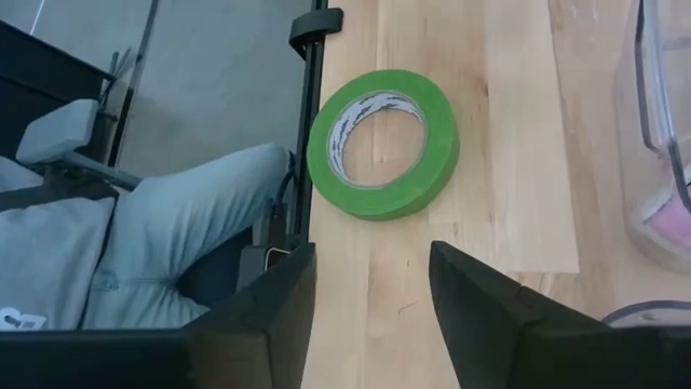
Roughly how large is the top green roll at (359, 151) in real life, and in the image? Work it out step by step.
True size ≈ 11.9 cm
Endpoints: (308, 166), (454, 125)
Size in pixels = sqrt((454 - 308)^2 + (166 - 125)^2) = 152 px
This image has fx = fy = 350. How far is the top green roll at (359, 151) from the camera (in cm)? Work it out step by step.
Depth = focal length * true size / size in pixels = 350 * 11.9 / 152 = 27.4 cm
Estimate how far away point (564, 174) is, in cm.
23.1
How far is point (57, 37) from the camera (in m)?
2.77
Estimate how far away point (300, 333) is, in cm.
8.1
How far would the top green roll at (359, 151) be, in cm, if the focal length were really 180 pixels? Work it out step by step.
Depth = focal length * true size / size in pixels = 180 * 11.9 / 152 = 14.1 cm
